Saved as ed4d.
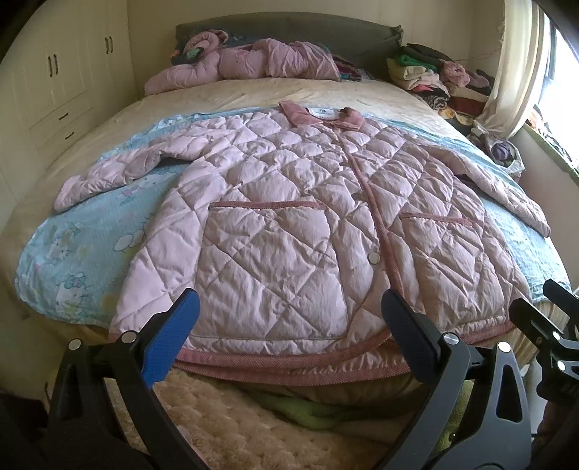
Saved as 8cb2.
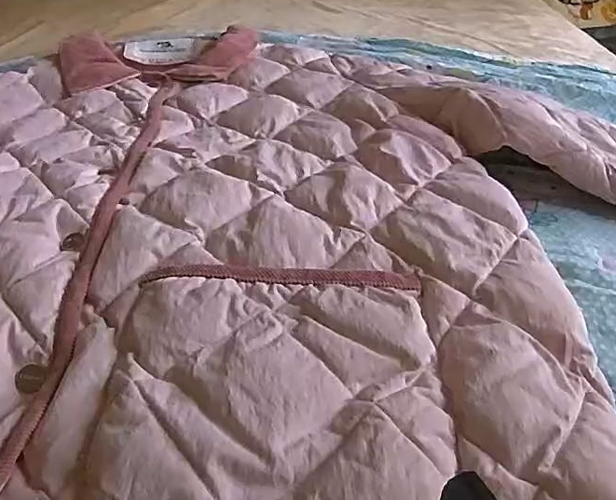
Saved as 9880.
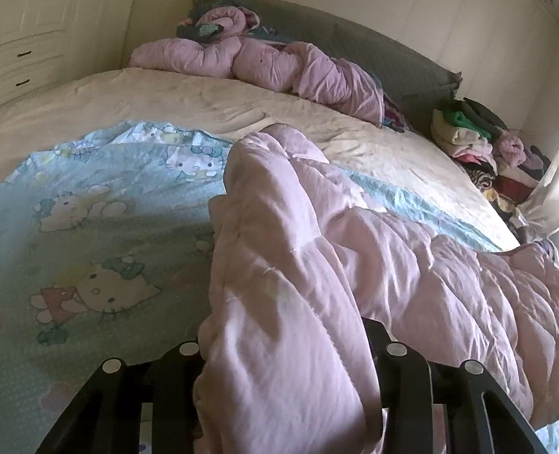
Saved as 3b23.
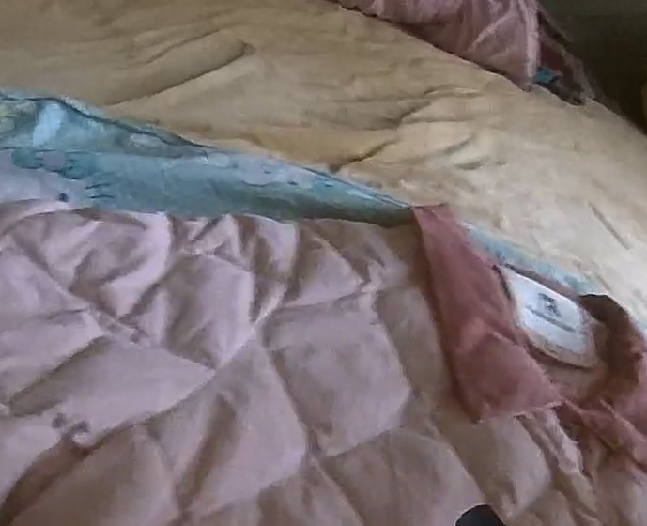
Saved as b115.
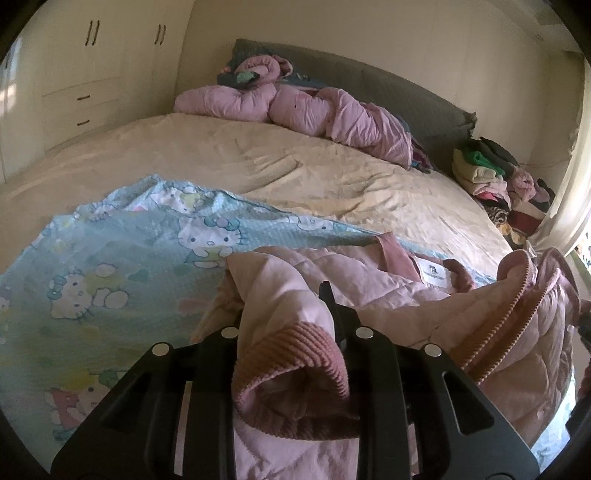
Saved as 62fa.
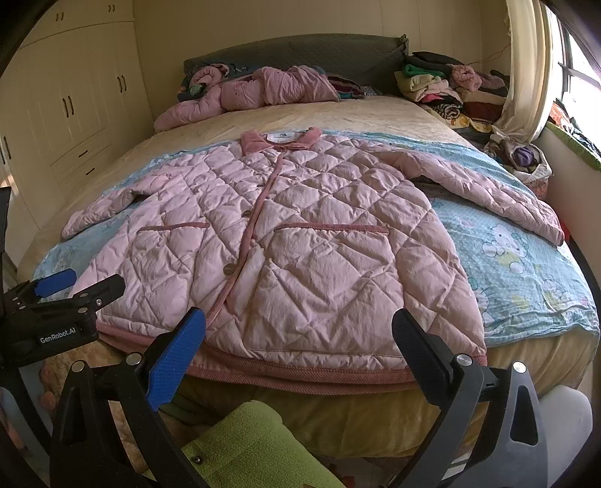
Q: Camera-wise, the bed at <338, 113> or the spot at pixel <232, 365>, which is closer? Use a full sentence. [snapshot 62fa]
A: Checking the bed at <338, 113> against the spot at pixel <232, 365>, the one with less depth is the spot at pixel <232, 365>.
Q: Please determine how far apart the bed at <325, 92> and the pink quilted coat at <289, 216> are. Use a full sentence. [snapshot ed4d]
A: The real-world distance between the bed at <325, 92> and the pink quilted coat at <289, 216> is approximately 92.6 centimetres.
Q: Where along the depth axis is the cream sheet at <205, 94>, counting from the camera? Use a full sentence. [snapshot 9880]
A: From where the picture was taken, the cream sheet at <205, 94> is about 85.1 centimetres away.
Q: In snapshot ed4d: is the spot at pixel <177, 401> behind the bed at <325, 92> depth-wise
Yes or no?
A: No.
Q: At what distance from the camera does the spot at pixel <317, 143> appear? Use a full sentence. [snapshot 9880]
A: The distance between the lens and the spot at pixel <317, 143> is 65.2 centimetres.
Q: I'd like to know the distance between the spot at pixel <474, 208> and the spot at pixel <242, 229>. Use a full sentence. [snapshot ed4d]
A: The segment joining the spot at pixel <474, 208> and the spot at pixel <242, 229> has a length of 37.7 centimetres.
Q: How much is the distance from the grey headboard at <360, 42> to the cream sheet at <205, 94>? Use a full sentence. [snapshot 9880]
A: A string stretched from the grey headboard at <360, 42> to the cream sheet at <205, 94> would measure 136.3 centimetres.
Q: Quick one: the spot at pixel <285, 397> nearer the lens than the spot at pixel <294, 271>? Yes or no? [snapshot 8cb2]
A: Yes.
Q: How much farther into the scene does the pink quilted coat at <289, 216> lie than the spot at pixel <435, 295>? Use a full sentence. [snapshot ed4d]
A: The range offset of the pink quilted coat at <289, 216> beyond the spot at pixel <435, 295> is 6.6 centimetres.
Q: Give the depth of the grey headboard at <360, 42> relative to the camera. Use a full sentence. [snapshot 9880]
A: The range from the camera to the grey headboard at <360, 42> is 150.8 centimetres.
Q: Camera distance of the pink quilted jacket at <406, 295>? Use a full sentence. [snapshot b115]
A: The picture puts the pink quilted jacket at <406, 295> at a depth of 21.8 centimetres.
